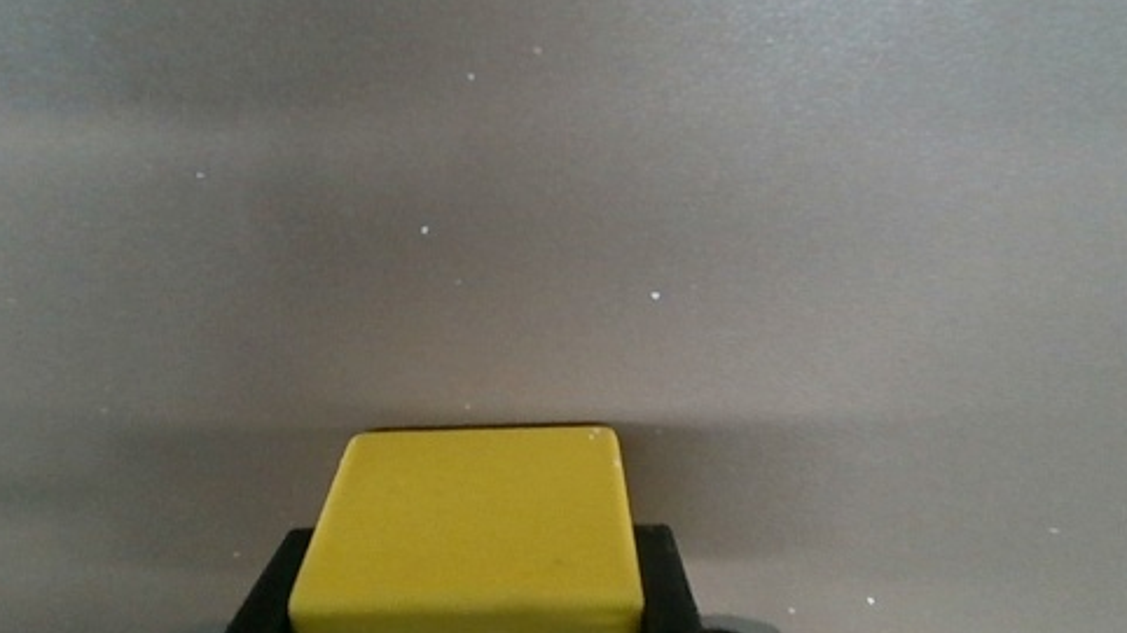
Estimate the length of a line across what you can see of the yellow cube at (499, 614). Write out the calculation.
Physical size: about 4.8 cm
Edge pixels: (291, 614), (641, 614)
Apparent size = 641 - 291 = 350 px
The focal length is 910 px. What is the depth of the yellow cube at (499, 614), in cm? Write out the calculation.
Distance from the camera = focal length * physical size / apparent size = 910 * 4.8 / 350 = 12.5 cm
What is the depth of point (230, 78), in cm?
15.0
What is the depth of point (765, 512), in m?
0.175
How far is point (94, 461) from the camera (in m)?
0.171
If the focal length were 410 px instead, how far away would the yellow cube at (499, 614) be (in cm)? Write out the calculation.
Distance from the camera = focal length * physical size / apparent size = 410 * 4.8 / 350 = 5.6 cm
